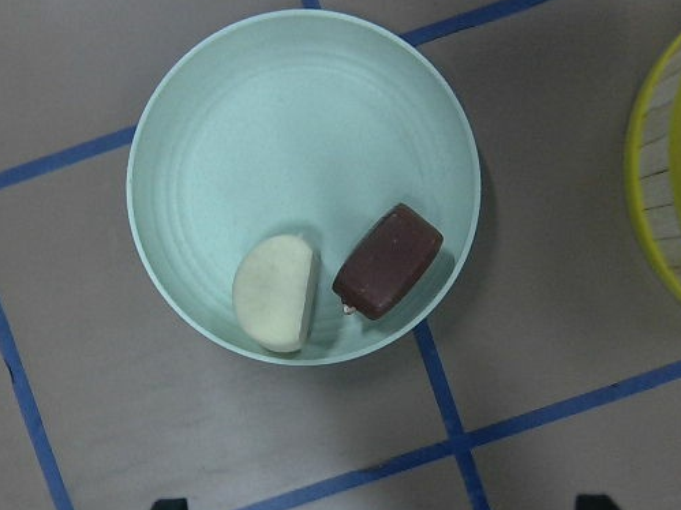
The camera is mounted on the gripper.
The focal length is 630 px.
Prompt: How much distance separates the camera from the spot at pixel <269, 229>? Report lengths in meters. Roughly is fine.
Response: About 0.38 meters from the camera.

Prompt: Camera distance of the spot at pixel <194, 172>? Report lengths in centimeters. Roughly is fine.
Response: Its depth is about 38 centimeters.

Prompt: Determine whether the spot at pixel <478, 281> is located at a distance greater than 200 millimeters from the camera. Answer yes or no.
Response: yes

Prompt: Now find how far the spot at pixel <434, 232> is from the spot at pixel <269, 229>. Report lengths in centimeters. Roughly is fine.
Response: That's roughly 10 centimeters.

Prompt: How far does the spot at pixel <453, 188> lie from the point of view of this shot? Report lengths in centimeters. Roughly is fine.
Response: Close to 37 centimeters.

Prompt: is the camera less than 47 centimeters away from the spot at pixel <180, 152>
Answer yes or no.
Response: yes

